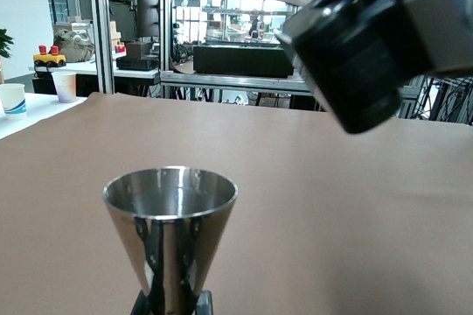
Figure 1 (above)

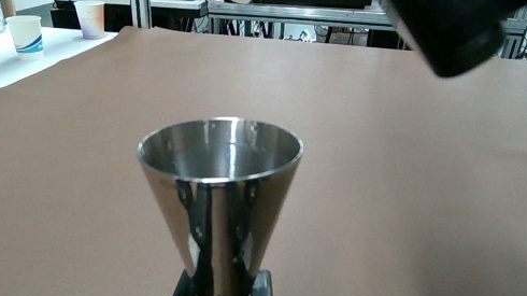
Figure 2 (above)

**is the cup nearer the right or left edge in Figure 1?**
left

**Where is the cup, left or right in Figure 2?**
left

